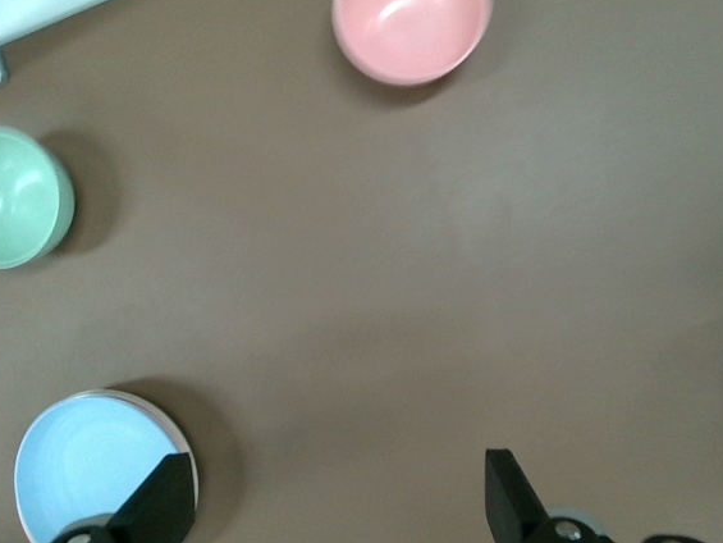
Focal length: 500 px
The range from the camera to the surface at (369, 63) is 45.9 centimetres.
The range from the camera to the surface at (169, 424) is 49.1 centimetres.
The range from the camera to the surface at (282, 232) is 51.1 centimetres.
